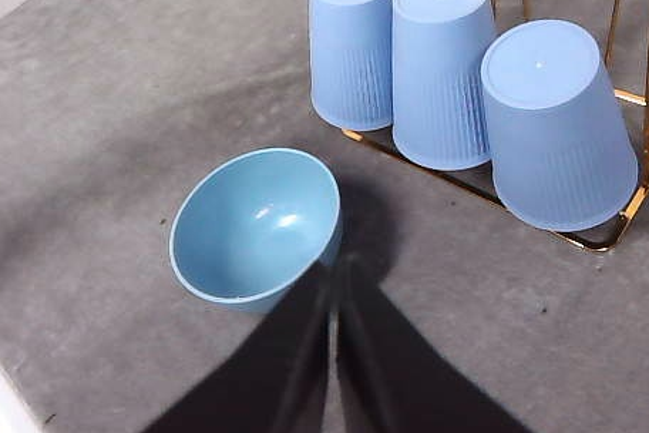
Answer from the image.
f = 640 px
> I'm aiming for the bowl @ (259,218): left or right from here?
Left, judging by the image.
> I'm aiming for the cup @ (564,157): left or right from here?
Right, judging by the image.
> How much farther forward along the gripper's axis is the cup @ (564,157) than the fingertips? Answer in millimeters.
Still 191 millimeters.
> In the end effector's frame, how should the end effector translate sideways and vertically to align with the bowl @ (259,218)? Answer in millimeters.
Move 52 millimeters left and 161 millimeters down.
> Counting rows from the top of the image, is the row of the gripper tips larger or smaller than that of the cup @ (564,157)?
The row number is larger for the gripper tips.
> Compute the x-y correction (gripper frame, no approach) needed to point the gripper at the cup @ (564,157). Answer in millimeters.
Shift 117 millimeters right and 58 millimeters down.
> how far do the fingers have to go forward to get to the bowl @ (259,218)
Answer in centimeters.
Estimated 31 centimeters.
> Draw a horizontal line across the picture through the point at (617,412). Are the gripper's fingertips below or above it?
In the picture, the gripper's fingertips are above the point at (617,412).
